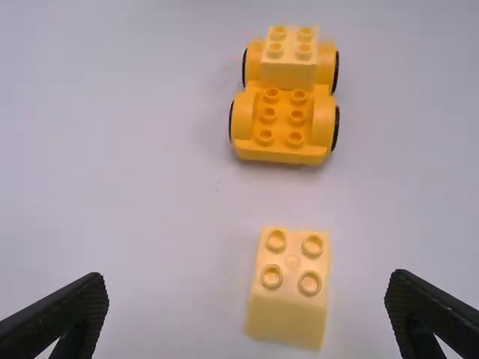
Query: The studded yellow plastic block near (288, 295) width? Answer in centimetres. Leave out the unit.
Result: 3.0
